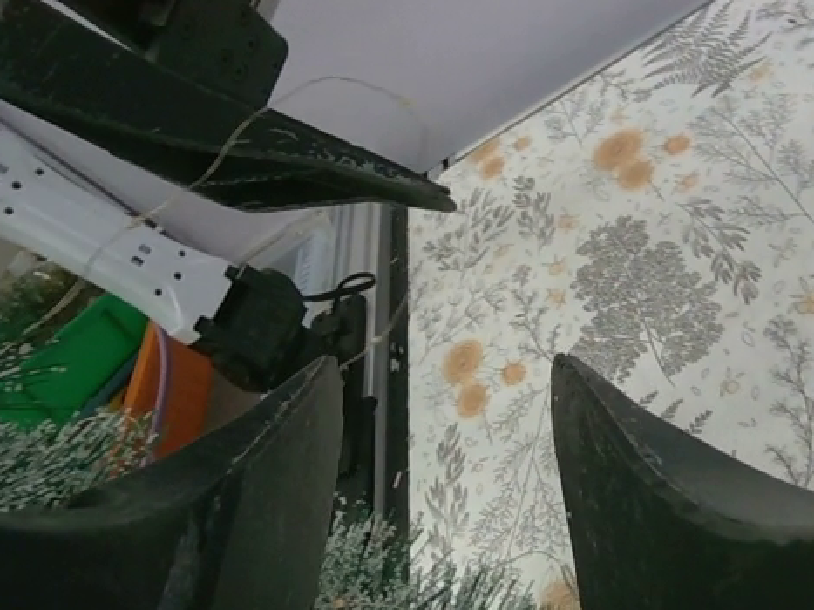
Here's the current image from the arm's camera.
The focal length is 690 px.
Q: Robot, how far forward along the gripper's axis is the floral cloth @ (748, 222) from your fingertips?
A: 24.1 cm.
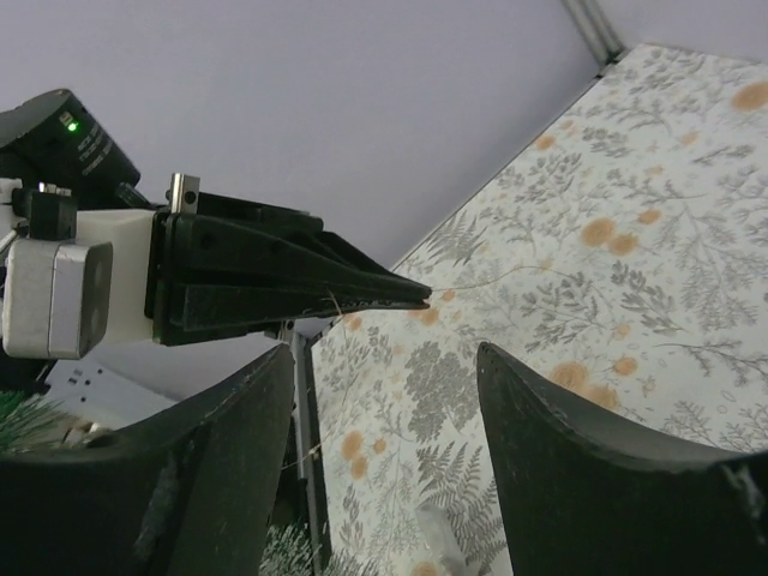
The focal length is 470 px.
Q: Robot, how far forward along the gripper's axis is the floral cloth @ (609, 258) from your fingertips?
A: 26.8 cm.
